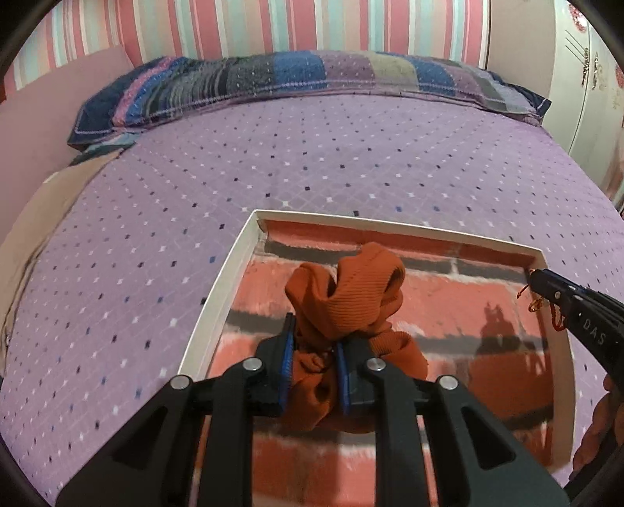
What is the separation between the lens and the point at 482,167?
1.125 feet

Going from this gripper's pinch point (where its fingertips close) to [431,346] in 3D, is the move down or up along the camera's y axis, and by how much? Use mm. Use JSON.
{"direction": "down", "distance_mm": 39}

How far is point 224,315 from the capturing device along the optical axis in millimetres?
191

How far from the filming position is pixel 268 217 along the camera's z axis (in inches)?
9.36

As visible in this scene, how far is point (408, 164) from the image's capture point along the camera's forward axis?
1.098ft

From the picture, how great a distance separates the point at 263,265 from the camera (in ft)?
0.756

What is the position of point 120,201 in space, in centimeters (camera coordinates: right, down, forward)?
(-36.0, -10.3, 33.7)

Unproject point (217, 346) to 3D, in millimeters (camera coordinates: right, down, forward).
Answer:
(-79, 75, 179)

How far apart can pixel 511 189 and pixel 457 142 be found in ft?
0.566

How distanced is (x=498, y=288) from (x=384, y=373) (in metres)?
0.213

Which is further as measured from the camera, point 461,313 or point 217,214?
point 217,214

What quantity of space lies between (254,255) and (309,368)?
16.3 centimetres

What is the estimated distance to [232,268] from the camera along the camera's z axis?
203 millimetres

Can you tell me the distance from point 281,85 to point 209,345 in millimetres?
754

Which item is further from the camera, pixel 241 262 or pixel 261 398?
pixel 241 262

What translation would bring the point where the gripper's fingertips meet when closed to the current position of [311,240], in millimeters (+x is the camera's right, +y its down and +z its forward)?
(-1, -51, 114)

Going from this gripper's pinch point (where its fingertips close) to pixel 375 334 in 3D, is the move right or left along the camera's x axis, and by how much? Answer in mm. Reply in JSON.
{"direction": "right", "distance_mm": 28}

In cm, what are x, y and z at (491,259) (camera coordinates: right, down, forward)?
(19.6, 0.4, 21.1)

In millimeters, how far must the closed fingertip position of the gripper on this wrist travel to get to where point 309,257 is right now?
108

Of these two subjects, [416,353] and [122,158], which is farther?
[122,158]

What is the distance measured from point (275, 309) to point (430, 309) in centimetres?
13.6

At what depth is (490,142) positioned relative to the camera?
1.432 feet

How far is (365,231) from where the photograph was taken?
22.6 cm

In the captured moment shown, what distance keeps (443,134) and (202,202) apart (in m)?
0.511

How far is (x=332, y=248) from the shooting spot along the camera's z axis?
23.8 centimetres

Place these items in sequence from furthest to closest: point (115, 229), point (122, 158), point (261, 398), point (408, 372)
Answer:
point (122, 158), point (115, 229), point (408, 372), point (261, 398)

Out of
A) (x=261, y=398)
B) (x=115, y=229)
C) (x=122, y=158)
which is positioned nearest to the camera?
(x=261, y=398)
